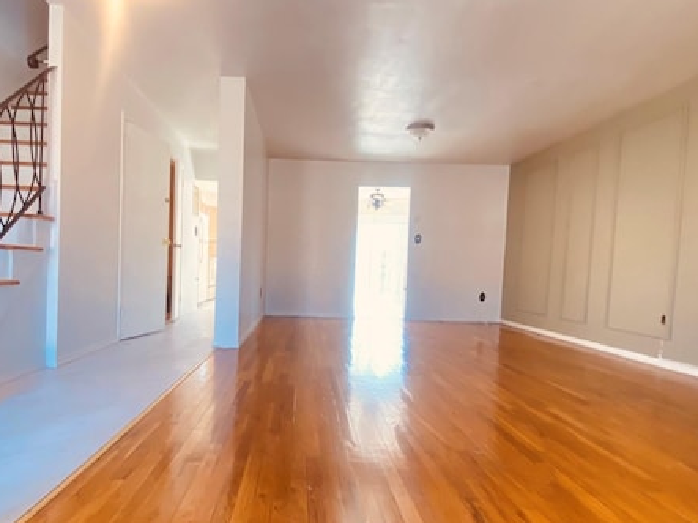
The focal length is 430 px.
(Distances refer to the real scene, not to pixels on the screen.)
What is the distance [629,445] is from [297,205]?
5192 millimetres

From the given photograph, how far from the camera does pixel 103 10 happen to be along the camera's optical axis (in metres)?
2.61

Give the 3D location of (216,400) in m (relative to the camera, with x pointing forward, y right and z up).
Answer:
(2.09, -0.68, -0.71)

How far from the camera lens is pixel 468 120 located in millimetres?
4735

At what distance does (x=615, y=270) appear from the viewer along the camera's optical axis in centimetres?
443

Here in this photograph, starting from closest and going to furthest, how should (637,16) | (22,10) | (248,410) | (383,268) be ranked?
1. (248,410)
2. (637,16)
3. (22,10)
4. (383,268)

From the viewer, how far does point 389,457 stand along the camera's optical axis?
158cm

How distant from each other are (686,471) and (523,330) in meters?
4.40

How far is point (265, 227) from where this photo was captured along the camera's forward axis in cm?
598

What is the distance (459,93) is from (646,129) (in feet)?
5.45

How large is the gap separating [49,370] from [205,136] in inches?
149

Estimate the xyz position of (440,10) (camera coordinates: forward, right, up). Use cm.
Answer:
(268, 50, 144)

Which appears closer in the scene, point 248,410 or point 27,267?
point 248,410

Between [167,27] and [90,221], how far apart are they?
1.40 meters

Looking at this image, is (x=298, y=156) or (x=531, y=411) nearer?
(x=531, y=411)

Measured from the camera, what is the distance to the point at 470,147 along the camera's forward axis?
5796mm

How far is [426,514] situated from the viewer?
47.8 inches

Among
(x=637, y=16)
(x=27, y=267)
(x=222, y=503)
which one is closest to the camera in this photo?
(x=222, y=503)

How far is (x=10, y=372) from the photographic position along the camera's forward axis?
2160mm

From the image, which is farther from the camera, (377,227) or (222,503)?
(377,227)

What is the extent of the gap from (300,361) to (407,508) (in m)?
2.02

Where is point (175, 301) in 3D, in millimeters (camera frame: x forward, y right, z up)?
(5366, -2260, -523)

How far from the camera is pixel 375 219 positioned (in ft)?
40.6
